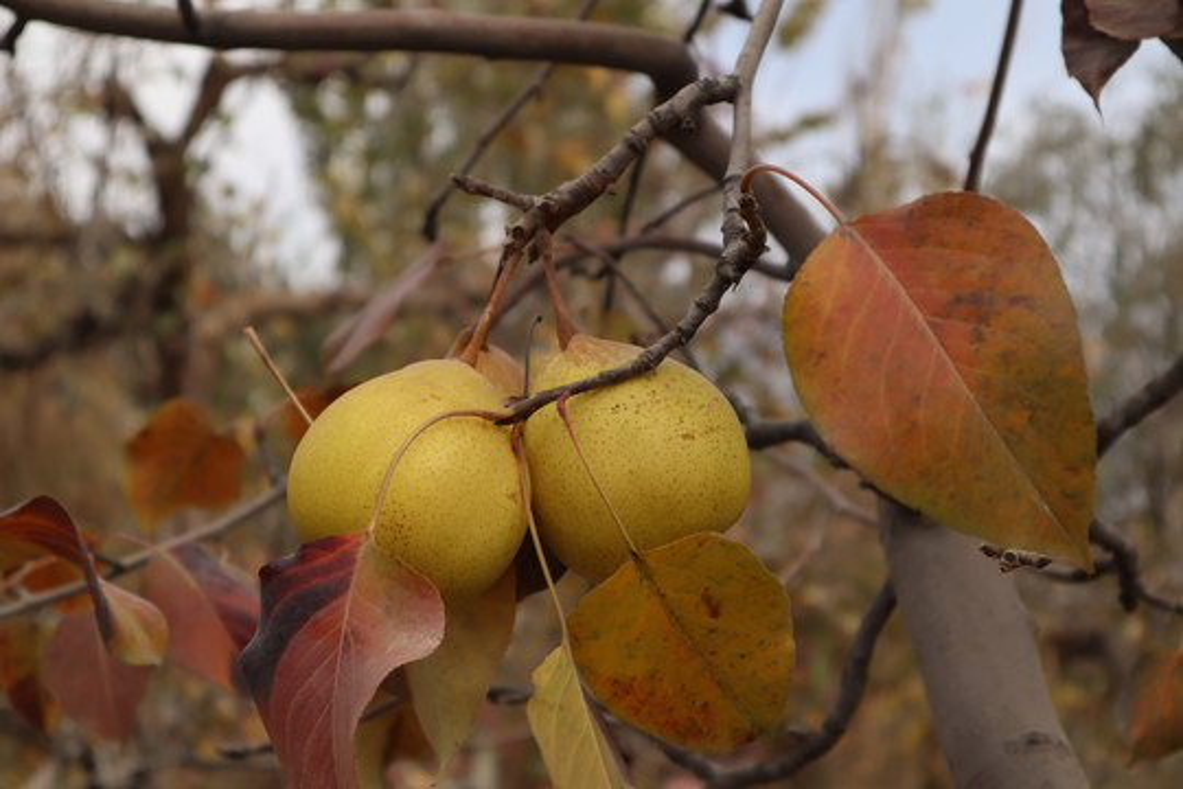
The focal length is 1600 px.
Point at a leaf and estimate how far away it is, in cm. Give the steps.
Pixel: (949, 369)
Opposite edges: (857, 220), (1085, 566)
Span in pixels = √((1085 - 857)² + (566 - 220)²) = 414 px
Actual span ≈ 10.1 cm
Depth = focal length × actual span / span in pixels = 1600 × 10.1 / 414 = 39.0 cm
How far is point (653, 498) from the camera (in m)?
0.428
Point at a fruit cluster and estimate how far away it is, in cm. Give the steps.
Pixel: (476, 465)
Opposite edges: (288, 483), (743, 452)
Span in pixels = √((743 - 288)² + (483 - 452)²) = 456 px
Actual span ≈ 12.3 cm
Depth = focal length × actual span / span in pixels = 1600 × 12.3 / 456 = 43.2 cm
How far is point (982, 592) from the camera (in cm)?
53.7
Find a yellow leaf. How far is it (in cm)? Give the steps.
Pixel: (688, 643)
Opposite edges: (579, 605), (789, 678)
Span in pixels = √((789 - 579)² + (678 - 605)²) = 222 px
Actual span ≈ 5.9 cm
Depth = focal length × actual span / span in pixels = 1600 × 5.9 / 222 = 42.5 cm
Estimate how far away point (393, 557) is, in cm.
40.9
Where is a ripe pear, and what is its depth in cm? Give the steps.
Pixel: (632, 459)
Opposite edges: (533, 485), (741, 430)
Span in pixels = √((741 - 533)² + (485 - 430)²) = 215 px
Actual span ≈ 5.8 cm
Depth = focal length × actual span / span in pixels = 1600 × 5.8 / 215 = 43.2 cm
